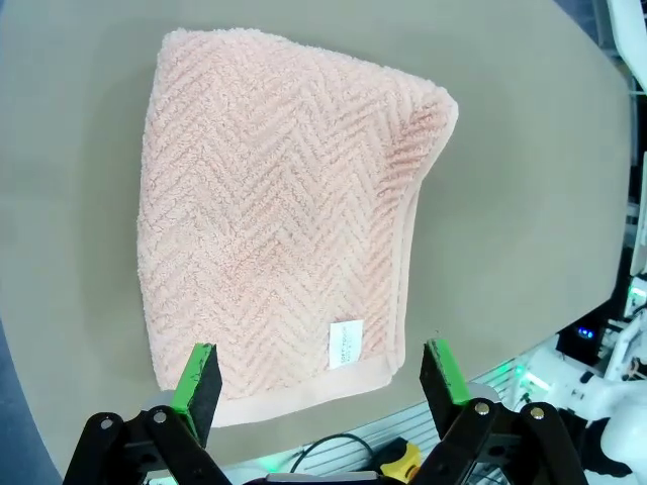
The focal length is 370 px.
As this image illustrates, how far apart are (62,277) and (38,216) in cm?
4.5

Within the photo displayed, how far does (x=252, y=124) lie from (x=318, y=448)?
0.522 meters

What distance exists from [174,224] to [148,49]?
124 mm

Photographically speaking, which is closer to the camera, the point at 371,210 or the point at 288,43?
the point at 288,43

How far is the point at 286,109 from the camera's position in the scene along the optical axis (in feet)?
0.723

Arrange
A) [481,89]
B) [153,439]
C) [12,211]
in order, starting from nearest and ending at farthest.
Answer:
1. [153,439]
2. [12,211]
3. [481,89]

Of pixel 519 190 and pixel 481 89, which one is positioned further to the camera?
pixel 519 190

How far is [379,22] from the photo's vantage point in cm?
28.3

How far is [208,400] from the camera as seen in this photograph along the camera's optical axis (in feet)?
0.407

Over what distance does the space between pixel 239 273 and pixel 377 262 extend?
0.109 m

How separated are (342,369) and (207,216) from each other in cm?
16.8

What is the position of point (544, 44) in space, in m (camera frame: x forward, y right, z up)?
(0.418, 0.331, 0.305)

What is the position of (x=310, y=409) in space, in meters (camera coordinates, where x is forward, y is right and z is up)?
(0.335, -0.012, -0.157)

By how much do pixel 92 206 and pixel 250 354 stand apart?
0.496 feet

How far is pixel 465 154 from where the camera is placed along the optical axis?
366 millimetres

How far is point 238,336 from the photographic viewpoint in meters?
0.247

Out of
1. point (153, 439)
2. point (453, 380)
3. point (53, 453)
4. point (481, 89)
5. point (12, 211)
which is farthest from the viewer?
point (481, 89)

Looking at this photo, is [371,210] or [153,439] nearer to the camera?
[153,439]

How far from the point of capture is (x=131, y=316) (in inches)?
9.32

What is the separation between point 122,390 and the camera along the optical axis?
0.241 meters

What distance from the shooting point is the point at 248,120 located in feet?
0.695

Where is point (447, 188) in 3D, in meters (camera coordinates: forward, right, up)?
(0.361, 0.128, 0.062)

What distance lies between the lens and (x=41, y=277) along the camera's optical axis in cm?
19.8
